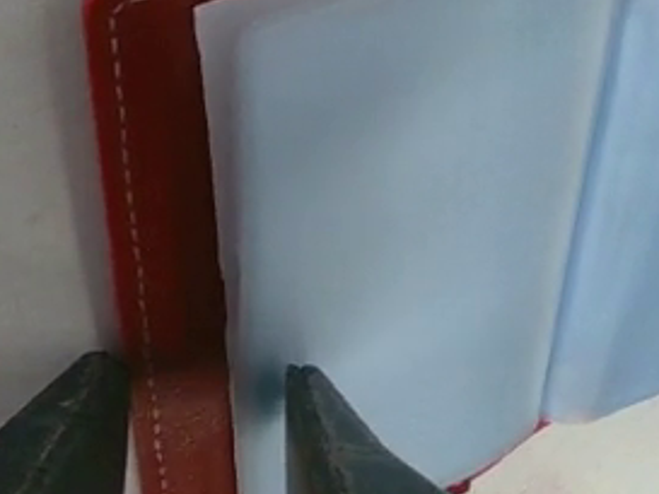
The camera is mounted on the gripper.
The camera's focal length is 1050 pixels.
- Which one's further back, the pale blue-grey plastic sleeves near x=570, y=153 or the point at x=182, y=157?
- The pale blue-grey plastic sleeves near x=570, y=153
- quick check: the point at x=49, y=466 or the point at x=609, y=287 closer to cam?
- The point at x=49, y=466
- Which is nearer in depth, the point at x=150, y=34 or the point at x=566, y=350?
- The point at x=150, y=34
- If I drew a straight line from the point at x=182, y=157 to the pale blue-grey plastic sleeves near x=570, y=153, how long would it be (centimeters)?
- Around 6.3 centimetres
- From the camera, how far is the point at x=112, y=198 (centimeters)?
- Around 13.2 centimetres
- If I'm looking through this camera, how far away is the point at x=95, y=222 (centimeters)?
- Around 13.4 centimetres
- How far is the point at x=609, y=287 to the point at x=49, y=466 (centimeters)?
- Around 11.3 centimetres
